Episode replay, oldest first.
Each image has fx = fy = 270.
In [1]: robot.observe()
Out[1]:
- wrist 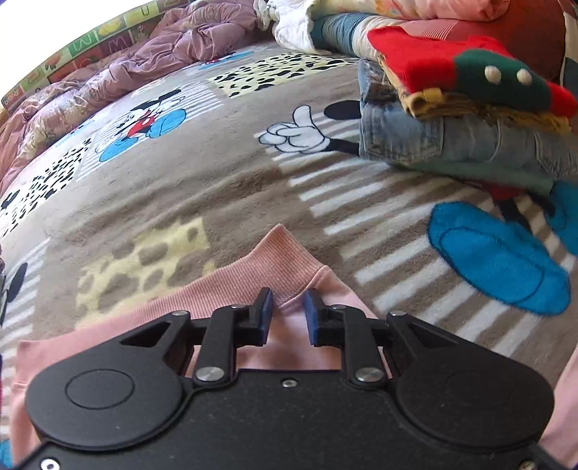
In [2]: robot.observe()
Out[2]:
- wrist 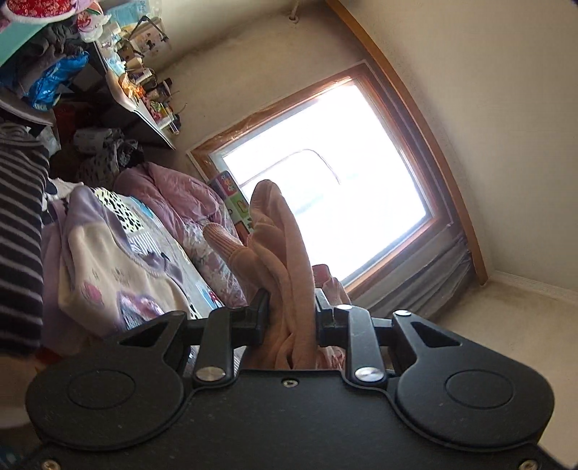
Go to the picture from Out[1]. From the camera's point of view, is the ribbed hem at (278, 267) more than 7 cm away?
yes
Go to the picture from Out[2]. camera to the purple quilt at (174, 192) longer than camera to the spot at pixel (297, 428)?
yes
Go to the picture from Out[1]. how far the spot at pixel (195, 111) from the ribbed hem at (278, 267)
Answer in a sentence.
The direct distance between the spot at pixel (195, 111) and the ribbed hem at (278, 267) works out to 38.7 cm.
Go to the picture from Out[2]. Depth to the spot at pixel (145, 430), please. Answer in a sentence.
The depth of the spot at pixel (145, 430) is 3.8 cm.
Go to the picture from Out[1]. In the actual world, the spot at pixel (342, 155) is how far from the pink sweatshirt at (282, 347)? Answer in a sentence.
The straight-line distance between the spot at pixel (342, 155) and the pink sweatshirt at (282, 347) is 18.6 cm.
